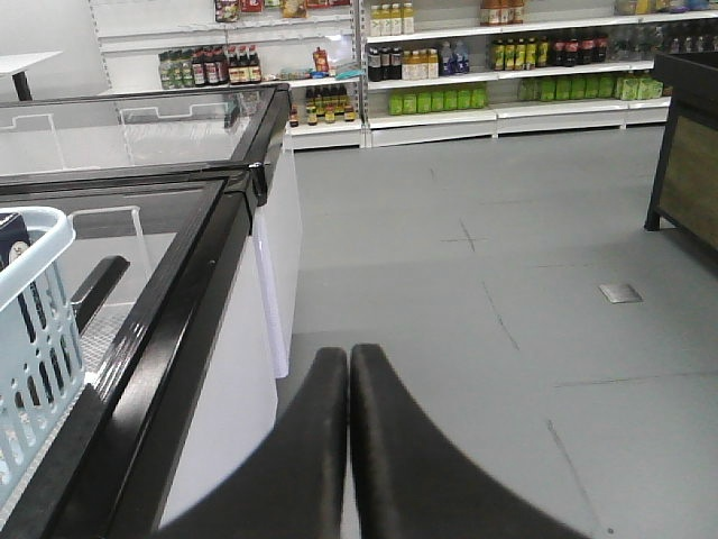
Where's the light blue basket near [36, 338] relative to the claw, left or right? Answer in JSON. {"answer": "left"}
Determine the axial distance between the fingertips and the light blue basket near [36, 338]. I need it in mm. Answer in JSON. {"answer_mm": 261}
